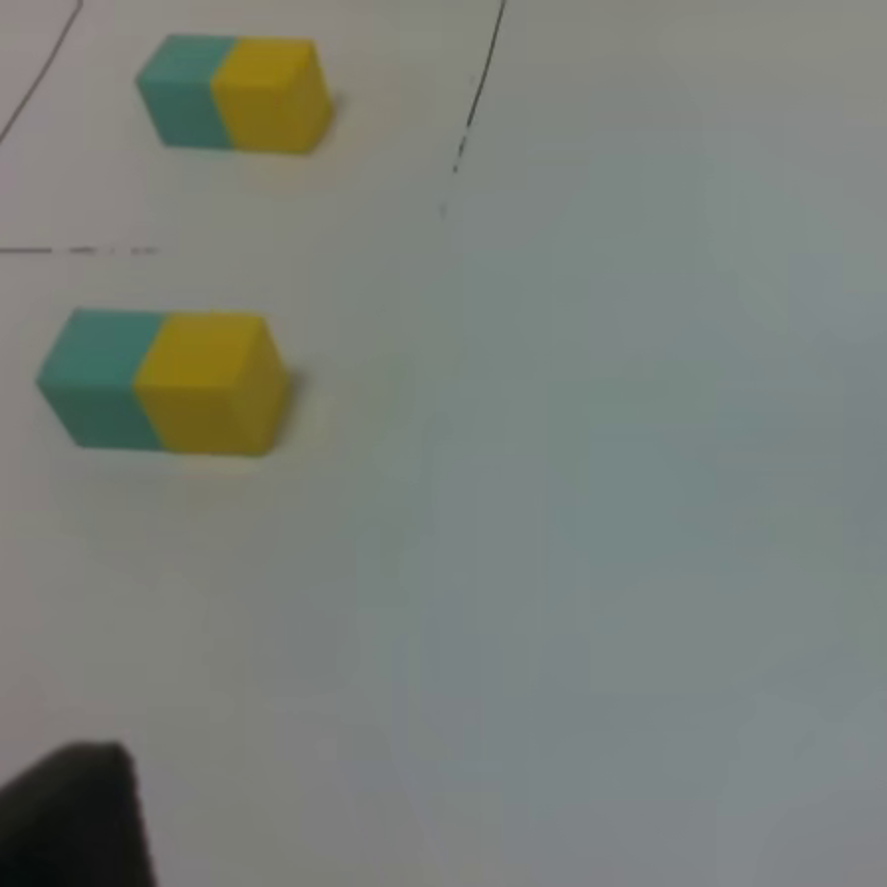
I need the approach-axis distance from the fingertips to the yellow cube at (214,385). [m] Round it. 0.33 m ahead.
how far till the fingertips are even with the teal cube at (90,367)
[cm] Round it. About 34 cm along the axis.
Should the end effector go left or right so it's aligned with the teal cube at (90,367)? Pretty sure it's left.
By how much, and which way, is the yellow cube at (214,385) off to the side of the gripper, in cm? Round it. It comes to 13 cm to the left.
